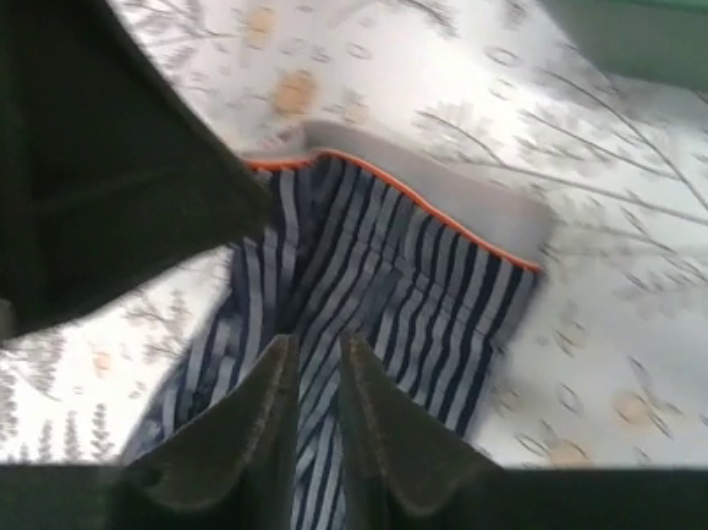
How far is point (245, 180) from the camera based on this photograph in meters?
0.175

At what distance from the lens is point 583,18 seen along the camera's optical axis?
0.165 meters

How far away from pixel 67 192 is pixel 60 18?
3.2cm

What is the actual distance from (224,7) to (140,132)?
16.9cm

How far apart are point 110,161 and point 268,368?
0.057 m

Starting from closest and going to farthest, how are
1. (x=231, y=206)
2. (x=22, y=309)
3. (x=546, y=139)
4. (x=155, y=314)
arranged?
(x=22, y=309), (x=231, y=206), (x=546, y=139), (x=155, y=314)

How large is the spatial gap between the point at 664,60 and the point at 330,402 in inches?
5.84

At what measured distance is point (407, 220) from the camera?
0.770 feet

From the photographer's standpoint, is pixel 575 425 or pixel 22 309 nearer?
pixel 22 309

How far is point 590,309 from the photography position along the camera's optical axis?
0.209 m

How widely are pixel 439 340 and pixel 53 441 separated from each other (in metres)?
0.200

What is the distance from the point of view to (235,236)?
0.579ft

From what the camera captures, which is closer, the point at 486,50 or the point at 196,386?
the point at 486,50

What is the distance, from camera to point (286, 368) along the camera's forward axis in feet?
0.414

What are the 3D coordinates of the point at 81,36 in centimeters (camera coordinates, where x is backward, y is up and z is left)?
(-12.9, 4.4, 5.2)

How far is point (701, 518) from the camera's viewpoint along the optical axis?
0.110 ft

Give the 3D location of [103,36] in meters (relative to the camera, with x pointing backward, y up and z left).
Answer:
(-0.130, 0.044, 0.048)

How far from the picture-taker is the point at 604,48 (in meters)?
0.187

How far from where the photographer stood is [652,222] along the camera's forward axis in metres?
0.204

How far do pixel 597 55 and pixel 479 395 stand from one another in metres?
0.108

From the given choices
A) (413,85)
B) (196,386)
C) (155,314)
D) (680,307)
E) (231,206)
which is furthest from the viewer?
(155,314)

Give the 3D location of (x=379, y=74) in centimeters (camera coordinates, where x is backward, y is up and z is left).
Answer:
(-25.3, 6.9, -0.9)

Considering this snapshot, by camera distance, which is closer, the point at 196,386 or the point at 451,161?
the point at 451,161
